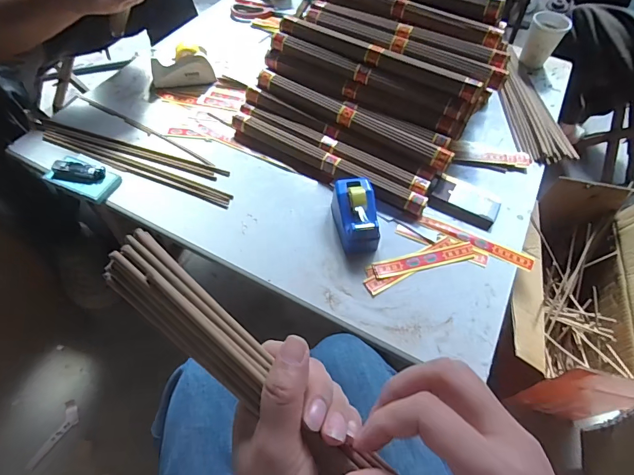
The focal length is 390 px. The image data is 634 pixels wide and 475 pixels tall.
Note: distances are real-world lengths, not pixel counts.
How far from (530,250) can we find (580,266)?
0.138 meters

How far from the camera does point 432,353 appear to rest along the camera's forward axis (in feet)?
1.552

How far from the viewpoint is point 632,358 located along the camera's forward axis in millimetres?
699

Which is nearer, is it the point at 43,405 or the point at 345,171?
the point at 345,171

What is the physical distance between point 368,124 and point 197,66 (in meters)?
0.340

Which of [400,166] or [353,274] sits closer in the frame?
[353,274]

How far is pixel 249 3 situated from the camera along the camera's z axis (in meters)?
0.893

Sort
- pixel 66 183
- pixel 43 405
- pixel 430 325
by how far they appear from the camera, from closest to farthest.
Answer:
pixel 430 325 → pixel 66 183 → pixel 43 405

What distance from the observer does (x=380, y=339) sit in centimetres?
48.2

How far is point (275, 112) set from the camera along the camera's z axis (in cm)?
66.5

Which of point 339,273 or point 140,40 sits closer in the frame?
point 339,273

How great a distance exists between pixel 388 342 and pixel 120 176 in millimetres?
465

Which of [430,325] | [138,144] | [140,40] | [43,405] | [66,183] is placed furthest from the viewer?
[140,40]

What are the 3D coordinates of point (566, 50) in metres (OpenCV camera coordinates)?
(0.717, -0.537, 1.106)

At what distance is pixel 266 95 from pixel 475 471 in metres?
0.629

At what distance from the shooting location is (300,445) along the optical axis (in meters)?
0.195

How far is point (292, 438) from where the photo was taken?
19.4 cm

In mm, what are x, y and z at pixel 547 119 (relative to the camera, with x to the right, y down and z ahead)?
(424, -218, 710)

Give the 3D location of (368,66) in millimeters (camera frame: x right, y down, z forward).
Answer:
(84, -281, 631)

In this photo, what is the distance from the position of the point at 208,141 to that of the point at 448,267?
17.28 inches

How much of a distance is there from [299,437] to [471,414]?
0.085 meters

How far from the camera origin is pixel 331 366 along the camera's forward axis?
44.2cm

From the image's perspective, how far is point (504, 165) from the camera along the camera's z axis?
2.144 feet
